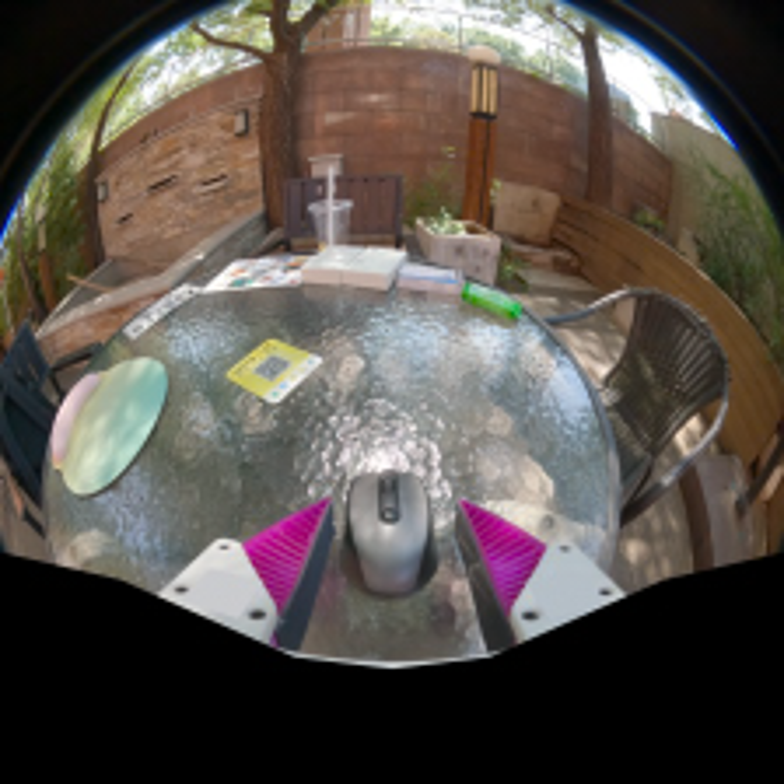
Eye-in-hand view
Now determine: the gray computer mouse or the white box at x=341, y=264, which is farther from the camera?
the white box

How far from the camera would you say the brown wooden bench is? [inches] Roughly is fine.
41 in

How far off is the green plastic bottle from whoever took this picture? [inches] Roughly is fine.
17 in

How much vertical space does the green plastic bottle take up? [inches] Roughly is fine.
1 in

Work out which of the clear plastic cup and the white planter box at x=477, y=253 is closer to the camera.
the clear plastic cup

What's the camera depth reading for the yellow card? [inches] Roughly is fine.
13 in

